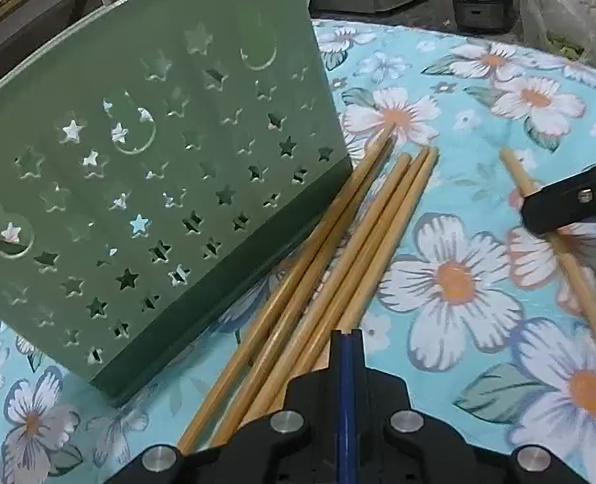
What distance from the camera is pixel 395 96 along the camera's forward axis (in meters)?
0.27

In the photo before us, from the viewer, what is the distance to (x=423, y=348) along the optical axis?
0.15 m

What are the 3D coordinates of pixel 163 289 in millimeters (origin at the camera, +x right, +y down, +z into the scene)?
(-61, 21, 176)

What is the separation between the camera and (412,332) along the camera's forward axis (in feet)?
0.51

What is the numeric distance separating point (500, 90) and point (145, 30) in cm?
22.6

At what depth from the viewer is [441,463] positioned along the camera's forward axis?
63 mm

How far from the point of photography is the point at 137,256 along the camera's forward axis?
16.0 cm

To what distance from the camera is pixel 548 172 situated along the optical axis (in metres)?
0.18

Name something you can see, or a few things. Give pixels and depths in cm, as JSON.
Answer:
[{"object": "green perforated holder", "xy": [131, 212], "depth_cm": 15.0}]

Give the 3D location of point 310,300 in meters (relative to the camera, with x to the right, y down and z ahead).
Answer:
(0.006, 0.026, 0.183)

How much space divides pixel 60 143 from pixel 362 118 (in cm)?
19.5

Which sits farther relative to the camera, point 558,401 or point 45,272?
point 45,272

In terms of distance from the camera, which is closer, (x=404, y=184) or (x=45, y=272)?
(x=45, y=272)

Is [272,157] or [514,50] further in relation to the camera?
[514,50]

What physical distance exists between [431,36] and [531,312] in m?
0.28

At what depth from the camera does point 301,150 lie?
0.19 meters

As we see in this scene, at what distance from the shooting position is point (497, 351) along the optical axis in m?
0.14

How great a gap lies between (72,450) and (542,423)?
0.692 ft
